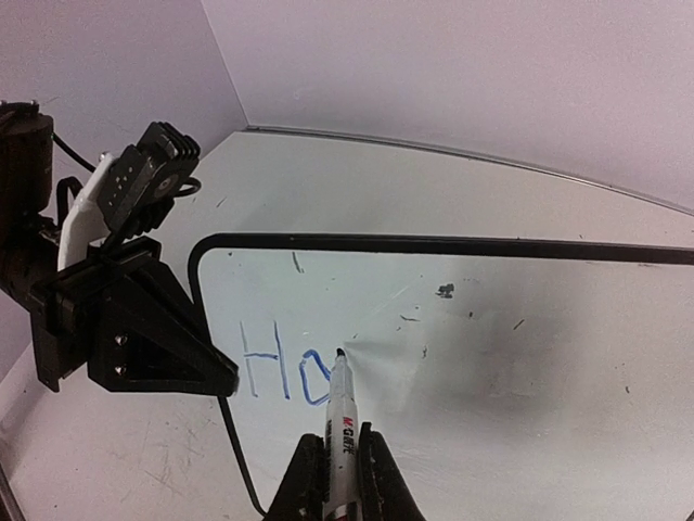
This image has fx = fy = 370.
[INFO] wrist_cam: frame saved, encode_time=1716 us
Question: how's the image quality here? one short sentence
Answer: It's a bit grainy and soft, but the main objects are clear.

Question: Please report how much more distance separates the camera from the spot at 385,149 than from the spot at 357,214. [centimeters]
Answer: Approximately 8.8 cm.

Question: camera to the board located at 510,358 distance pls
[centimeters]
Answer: Approximately 12.6 cm.

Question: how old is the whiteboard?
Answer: can't tell from the photo

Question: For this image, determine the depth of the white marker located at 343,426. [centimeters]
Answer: Approximately 9.9 cm.

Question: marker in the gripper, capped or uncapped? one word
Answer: Uncapped

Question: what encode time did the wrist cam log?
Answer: 1716 us

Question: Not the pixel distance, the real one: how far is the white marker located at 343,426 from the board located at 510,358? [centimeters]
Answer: Approximately 6.9 cm.

